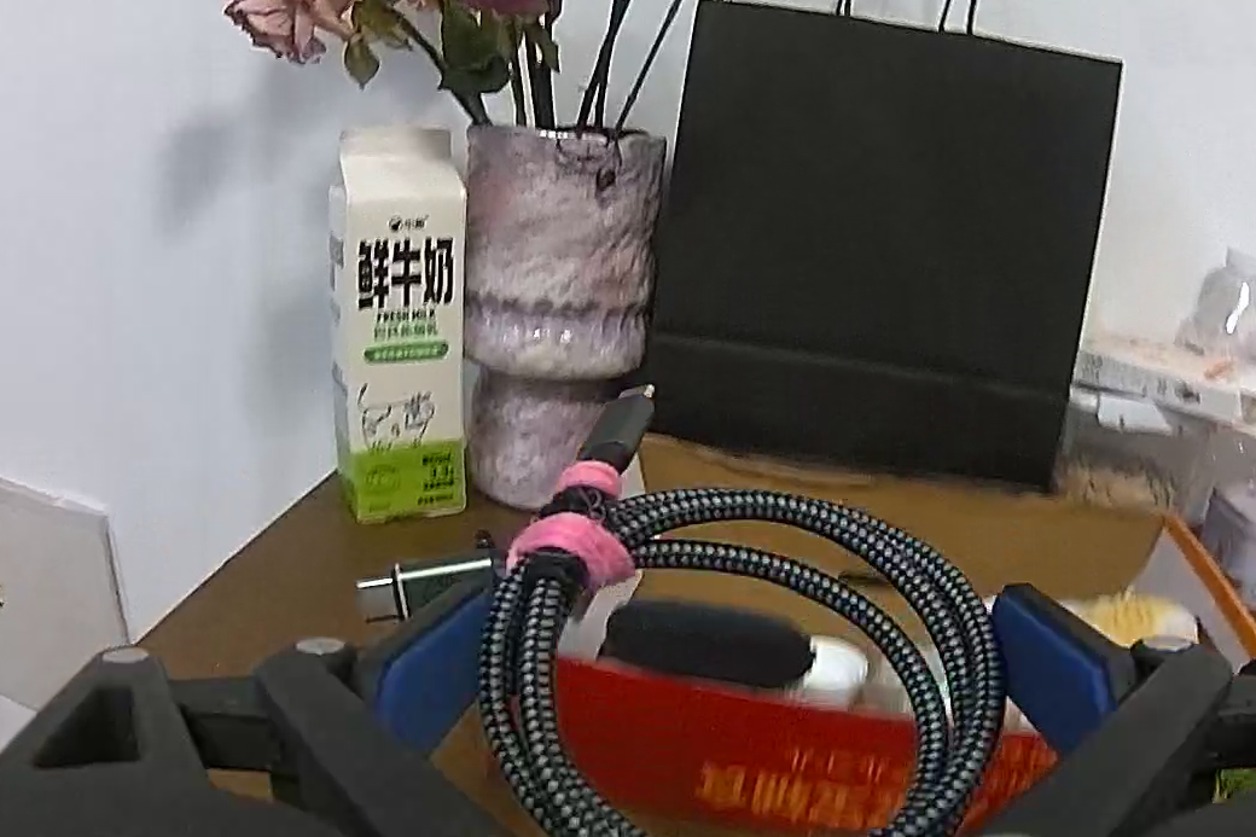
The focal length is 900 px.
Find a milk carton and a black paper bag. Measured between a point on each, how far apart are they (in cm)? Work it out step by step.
Milk carton: pixel (399, 190), depth ≈ 47.5 cm
Black paper bag: pixel (882, 205), depth ≈ 50.1 cm
Offset across the image ≈ 27.3 cm
Depth offset = 50.1 - 47.5 = 2.6 cm
Total distance = √(offset across the image² + depth offset²) = √(27.3² + 2.6²) = 27.4 cm
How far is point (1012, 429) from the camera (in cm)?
52.2
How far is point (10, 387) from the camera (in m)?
0.700
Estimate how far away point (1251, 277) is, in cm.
56.9
